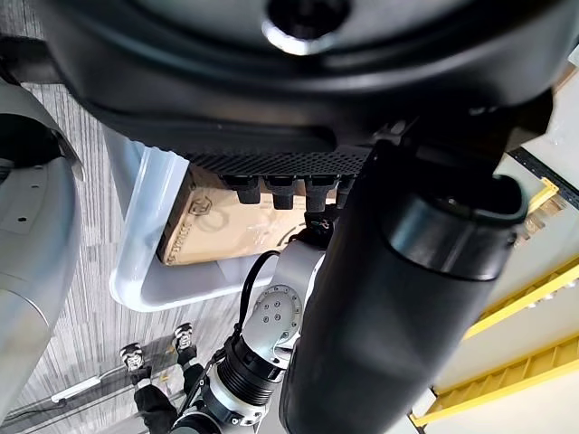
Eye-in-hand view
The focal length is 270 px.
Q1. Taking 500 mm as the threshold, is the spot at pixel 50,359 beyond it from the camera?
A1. yes

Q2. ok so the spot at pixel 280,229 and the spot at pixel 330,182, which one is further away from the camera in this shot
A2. spot at pixel 280,229

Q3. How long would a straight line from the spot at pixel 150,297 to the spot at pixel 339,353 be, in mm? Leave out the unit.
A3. 306

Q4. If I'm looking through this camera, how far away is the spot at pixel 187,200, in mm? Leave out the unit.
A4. 283

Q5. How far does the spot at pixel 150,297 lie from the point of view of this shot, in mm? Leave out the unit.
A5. 307

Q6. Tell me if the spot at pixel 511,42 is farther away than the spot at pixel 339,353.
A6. no

